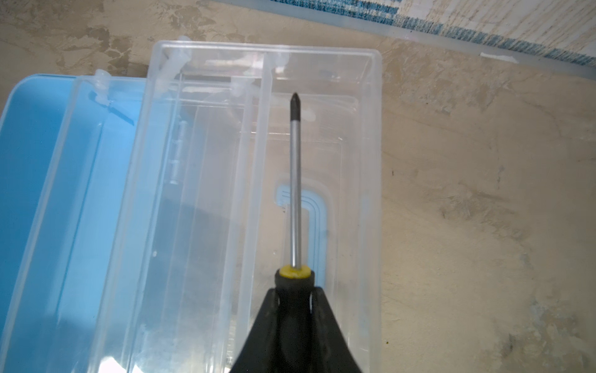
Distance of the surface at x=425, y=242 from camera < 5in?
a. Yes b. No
b
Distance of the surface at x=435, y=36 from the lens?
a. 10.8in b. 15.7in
a
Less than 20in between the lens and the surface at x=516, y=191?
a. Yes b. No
a
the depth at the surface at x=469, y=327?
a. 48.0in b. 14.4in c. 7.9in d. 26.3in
c
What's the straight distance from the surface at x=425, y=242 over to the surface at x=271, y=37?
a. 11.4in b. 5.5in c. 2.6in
a
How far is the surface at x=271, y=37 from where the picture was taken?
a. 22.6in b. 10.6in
b
